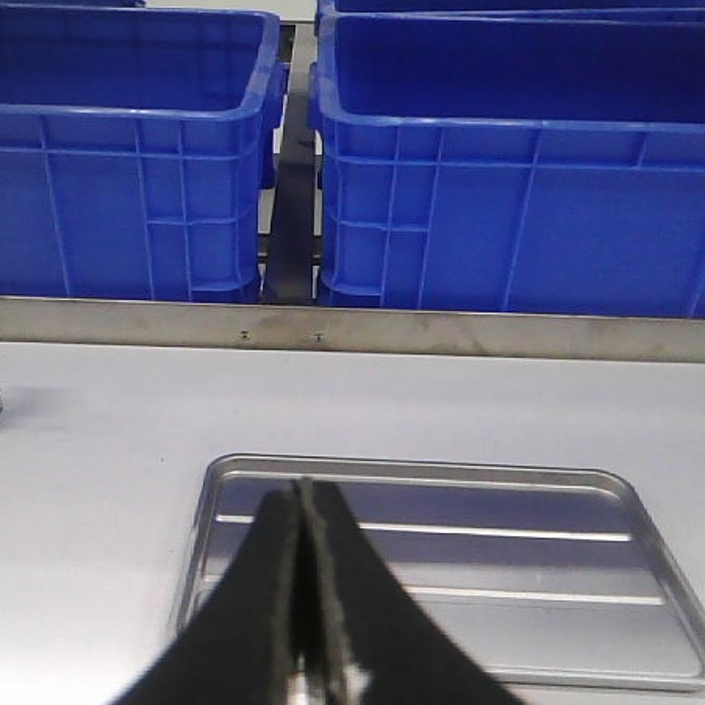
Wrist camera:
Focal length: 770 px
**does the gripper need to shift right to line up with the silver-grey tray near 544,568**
yes

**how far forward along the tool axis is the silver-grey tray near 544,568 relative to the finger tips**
Estimated 8.7 in.

